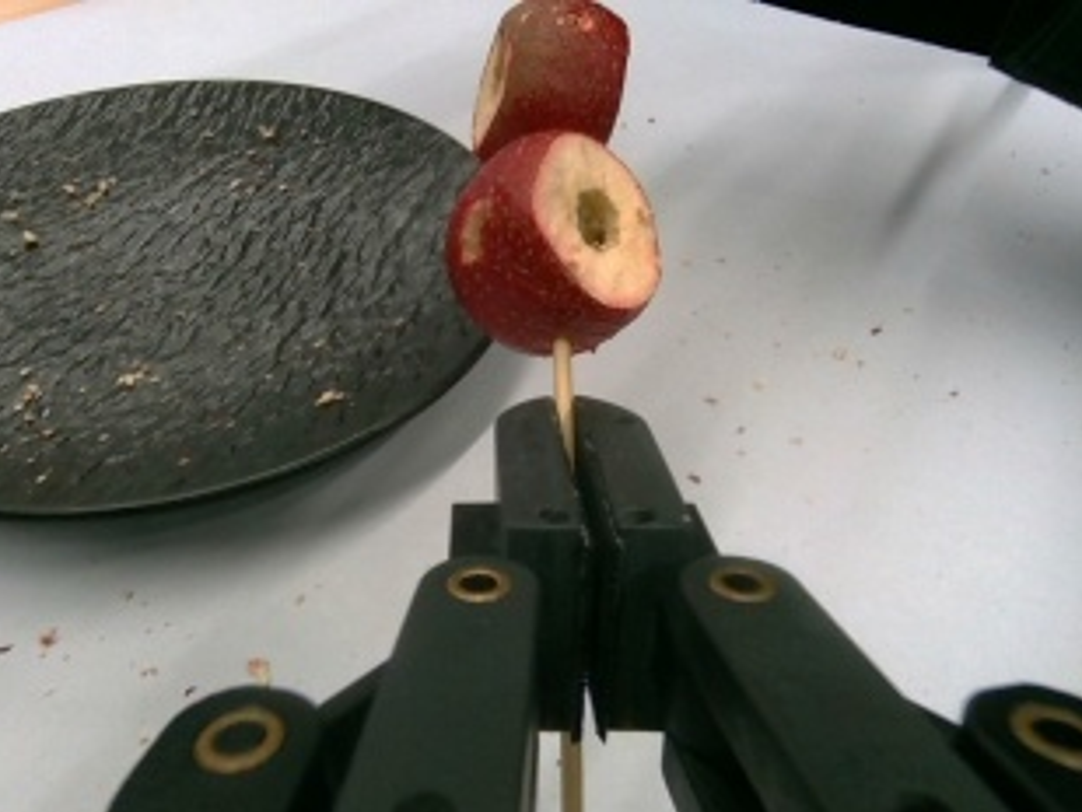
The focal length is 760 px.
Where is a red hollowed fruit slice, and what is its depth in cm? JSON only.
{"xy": [551, 236], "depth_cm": 8.2}
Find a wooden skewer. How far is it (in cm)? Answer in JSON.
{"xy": [565, 428], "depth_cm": 9.9}
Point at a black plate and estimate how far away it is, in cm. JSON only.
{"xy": [169, 320], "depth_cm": 21.7}
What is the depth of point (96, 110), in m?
0.28
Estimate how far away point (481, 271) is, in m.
0.09
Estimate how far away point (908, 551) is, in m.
0.19
